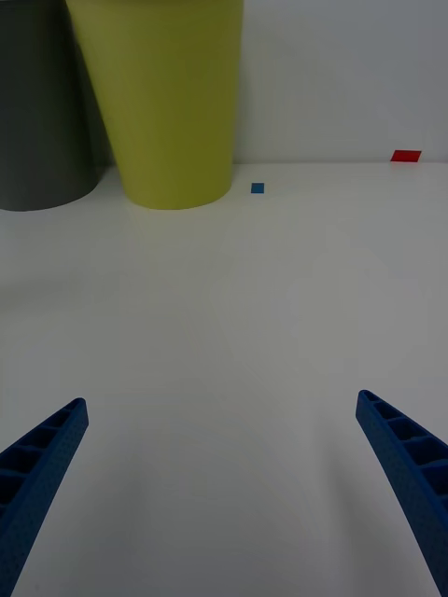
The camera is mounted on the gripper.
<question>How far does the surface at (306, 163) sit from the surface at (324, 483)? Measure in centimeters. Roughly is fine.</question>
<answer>About 53 centimeters.</answer>
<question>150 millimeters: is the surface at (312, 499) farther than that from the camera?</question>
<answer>Yes.</answer>
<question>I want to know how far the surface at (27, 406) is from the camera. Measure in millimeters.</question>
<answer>About 252 millimeters.</answer>
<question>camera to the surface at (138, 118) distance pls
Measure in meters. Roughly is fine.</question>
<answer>About 0.42 meters.</answer>
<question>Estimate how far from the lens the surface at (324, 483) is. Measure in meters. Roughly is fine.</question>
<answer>About 0.21 meters.</answer>
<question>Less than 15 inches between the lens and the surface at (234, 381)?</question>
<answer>Yes.</answer>
